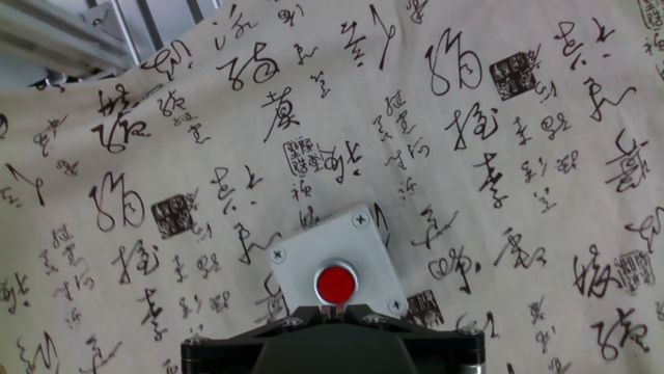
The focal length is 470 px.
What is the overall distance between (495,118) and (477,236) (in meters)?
0.095

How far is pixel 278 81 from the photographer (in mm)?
376

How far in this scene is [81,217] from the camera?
403 mm

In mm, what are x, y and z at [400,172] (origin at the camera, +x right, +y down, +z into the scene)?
(53, -17, 380)

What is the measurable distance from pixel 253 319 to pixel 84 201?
176mm

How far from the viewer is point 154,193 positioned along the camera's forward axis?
0.397 m

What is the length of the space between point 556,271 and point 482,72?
0.169m

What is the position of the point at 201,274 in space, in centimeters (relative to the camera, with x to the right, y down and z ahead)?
(-11.3, 6.8, 39.5)

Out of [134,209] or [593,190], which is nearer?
[593,190]

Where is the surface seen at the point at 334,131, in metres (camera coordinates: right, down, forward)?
(-0.001, -0.051, 0.384)

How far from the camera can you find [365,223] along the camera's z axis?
303mm

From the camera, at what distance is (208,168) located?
392 millimetres

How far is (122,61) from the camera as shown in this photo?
1.255 feet

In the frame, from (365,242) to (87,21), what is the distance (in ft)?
0.969

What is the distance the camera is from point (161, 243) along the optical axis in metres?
0.398

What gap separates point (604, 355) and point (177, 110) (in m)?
0.389

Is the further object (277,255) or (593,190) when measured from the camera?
(593,190)

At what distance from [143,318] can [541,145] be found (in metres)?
0.358

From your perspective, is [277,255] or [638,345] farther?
[638,345]

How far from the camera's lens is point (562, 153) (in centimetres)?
37.2

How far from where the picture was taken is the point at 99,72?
369 millimetres
